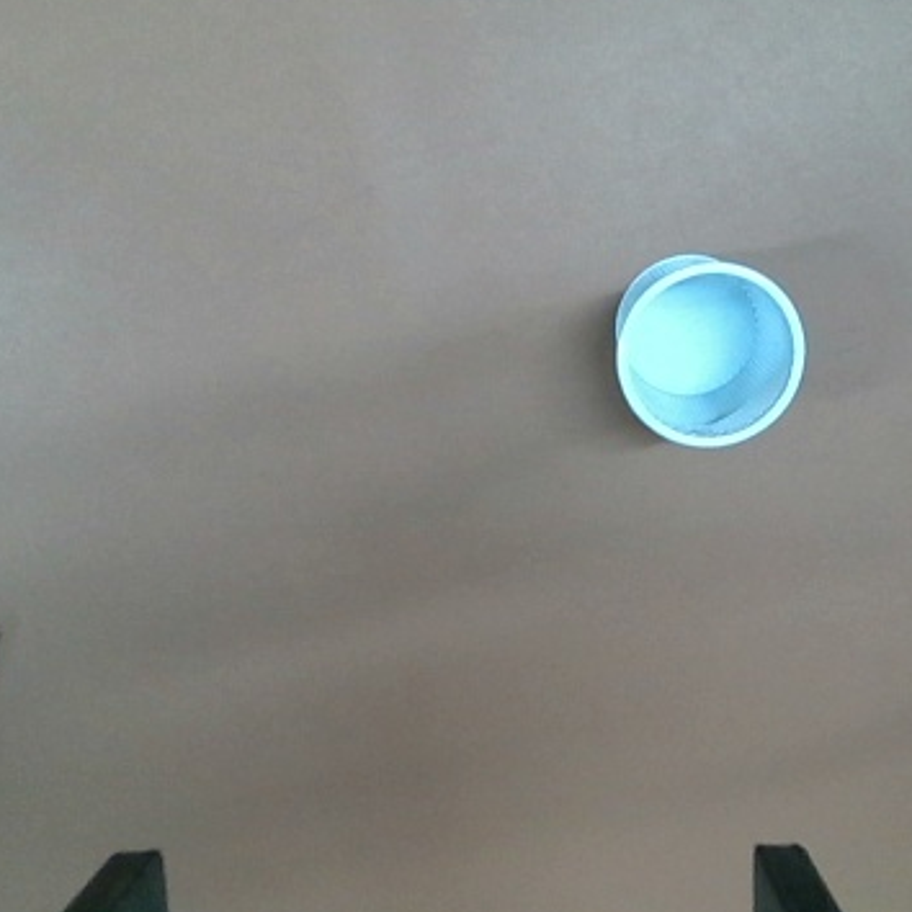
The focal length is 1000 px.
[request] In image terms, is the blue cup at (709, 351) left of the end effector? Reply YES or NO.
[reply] NO
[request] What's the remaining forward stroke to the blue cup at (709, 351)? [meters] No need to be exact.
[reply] 0.42 m
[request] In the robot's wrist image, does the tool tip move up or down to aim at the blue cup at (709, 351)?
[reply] up
